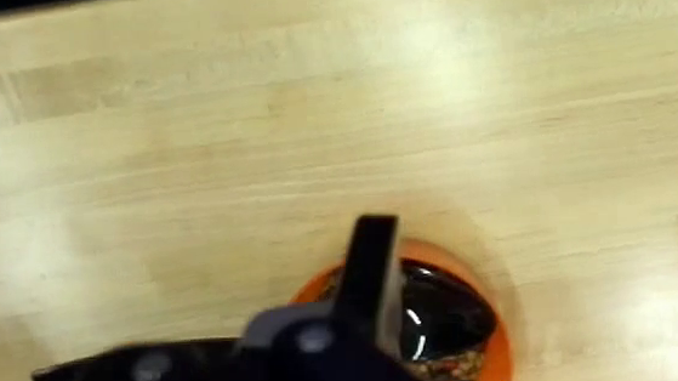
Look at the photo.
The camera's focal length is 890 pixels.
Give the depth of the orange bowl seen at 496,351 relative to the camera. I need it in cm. 45.4 cm
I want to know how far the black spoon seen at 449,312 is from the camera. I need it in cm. 43.4 cm
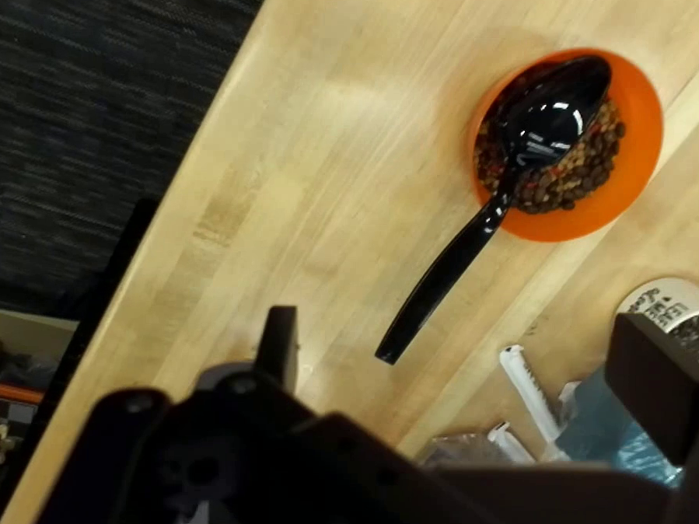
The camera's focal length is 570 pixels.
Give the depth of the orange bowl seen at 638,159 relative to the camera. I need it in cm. 35.9 cm
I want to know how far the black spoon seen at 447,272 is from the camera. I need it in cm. 35.3 cm
